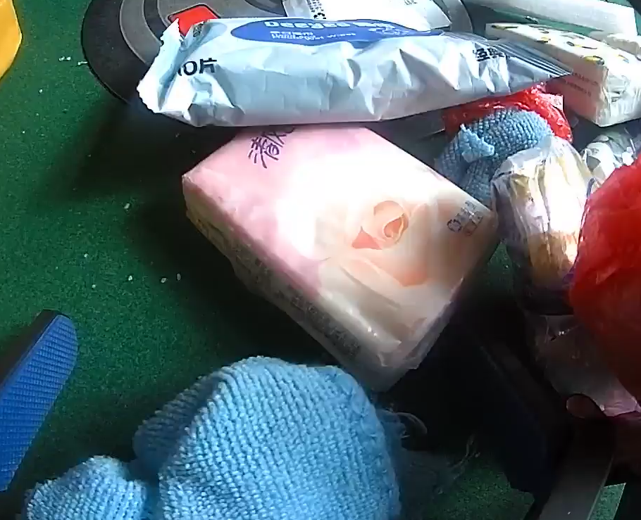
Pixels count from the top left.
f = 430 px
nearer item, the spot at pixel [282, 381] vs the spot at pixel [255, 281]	spot at pixel [282, 381]
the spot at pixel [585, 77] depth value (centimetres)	12.3
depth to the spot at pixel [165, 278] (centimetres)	12.0
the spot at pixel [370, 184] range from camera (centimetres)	11.2
